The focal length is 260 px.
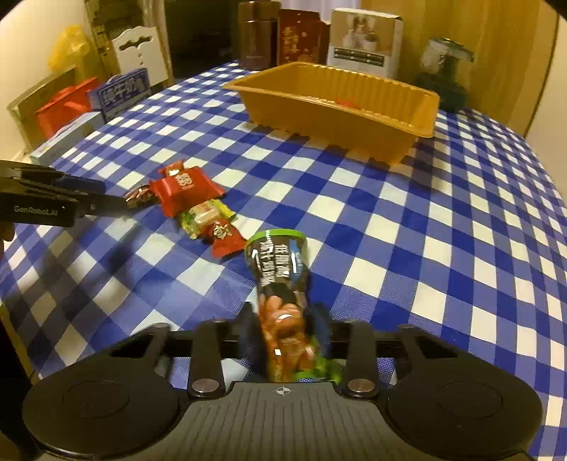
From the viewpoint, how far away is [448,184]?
0.905ft

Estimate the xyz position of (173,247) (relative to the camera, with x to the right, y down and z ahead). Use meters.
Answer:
(-0.093, 0.002, 0.211)

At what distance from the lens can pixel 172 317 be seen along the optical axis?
16.9cm

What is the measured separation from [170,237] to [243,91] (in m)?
0.221

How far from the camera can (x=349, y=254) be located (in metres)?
0.207

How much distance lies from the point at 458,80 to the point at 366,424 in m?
0.617

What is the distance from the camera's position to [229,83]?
317 mm

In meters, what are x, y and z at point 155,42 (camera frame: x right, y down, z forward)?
(-0.745, -1.171, 1.062)

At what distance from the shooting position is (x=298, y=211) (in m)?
0.238

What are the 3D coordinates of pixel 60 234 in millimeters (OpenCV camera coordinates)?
(-250, -12, 217)

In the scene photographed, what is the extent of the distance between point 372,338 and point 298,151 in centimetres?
27.1

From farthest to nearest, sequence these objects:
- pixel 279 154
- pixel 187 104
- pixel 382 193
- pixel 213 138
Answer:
pixel 187 104, pixel 213 138, pixel 279 154, pixel 382 193

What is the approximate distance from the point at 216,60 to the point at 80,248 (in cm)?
88.5

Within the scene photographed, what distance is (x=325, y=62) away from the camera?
528 mm

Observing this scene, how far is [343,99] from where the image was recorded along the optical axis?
16.35 inches

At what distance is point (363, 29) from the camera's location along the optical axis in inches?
14.99

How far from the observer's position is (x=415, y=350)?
6.8 centimetres

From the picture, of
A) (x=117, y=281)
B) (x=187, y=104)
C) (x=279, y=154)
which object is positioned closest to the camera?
(x=117, y=281)

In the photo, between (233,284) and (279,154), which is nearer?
(233,284)

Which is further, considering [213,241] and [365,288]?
[213,241]

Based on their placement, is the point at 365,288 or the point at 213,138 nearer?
the point at 365,288

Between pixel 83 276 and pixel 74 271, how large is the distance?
0.052 feet

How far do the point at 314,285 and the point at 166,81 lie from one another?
1.685 metres
